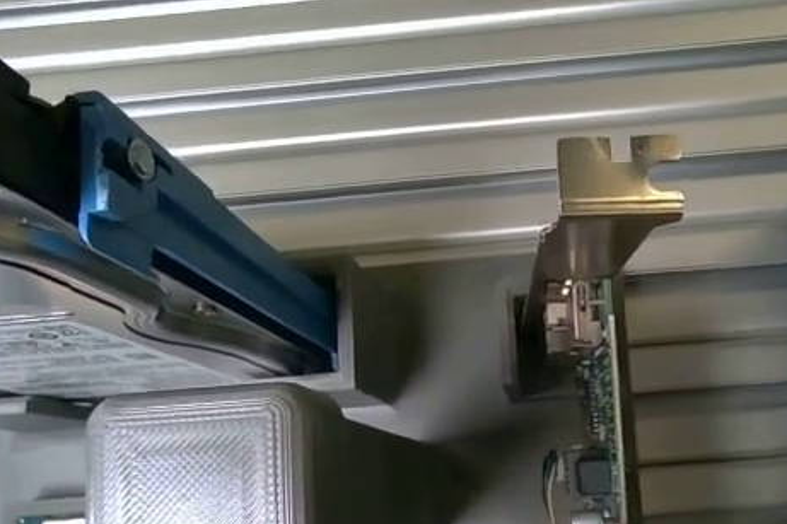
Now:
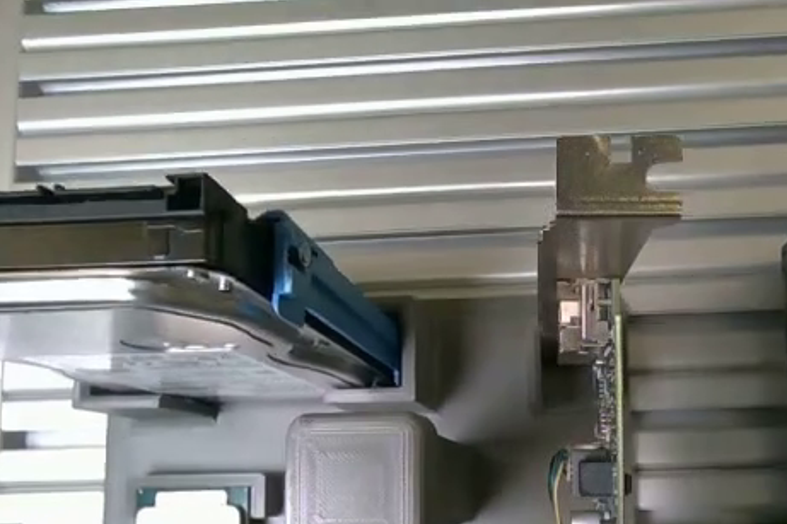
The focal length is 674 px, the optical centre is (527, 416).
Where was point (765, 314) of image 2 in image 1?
out of view
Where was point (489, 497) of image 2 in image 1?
[464, 509]
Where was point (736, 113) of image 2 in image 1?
[743, 27]
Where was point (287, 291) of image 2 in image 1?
[102, 208]
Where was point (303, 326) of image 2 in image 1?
[156, 276]
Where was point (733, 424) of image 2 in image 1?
[760, 403]
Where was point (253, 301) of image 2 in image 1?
[49, 226]
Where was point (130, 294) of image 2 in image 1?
out of view
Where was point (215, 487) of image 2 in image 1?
hidden
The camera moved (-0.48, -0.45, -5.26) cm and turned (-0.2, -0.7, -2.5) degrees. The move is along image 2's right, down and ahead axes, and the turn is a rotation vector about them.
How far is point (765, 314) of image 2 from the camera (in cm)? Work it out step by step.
Same point in image 1: out of view, so can't triangulate
Estimated depth ≈ 27.3 cm
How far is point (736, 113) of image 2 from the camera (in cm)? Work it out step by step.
Same point in image 1: (743, 27)
Lens distortion: small
With the camera's turn undone = (743, 27) rotated by (0.2, 0.7, 2.5) degrees = (770, 32)
Parallax in y = 32 - 113 = -81 px
Pixels from centre = 32 - 416 = -384 px
Depth = (focal length * move down - pixels from centre * move ahead) / parallax = (674 * (-0.45) - (-384) * (-5.26)) / (-81) = (-303.3 - 2019.84) / (-81) = -2323.14 / (-81) = 28.7 cm
